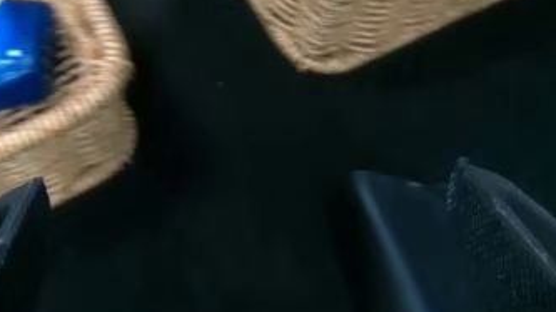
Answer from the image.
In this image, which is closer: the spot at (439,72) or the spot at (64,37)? The spot at (64,37) is nearer.
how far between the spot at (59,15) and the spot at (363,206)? The distance is about 15.9 cm.
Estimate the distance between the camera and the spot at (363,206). Roughly 21.9 cm.
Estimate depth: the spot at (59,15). Close to 24.1 cm.
